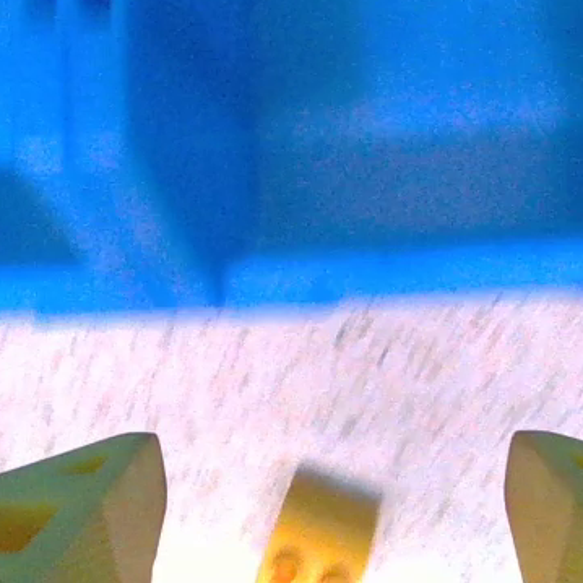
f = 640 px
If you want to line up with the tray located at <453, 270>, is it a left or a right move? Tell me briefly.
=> right
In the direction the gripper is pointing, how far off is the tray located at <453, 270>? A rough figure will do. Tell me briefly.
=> Approx. 74 mm.
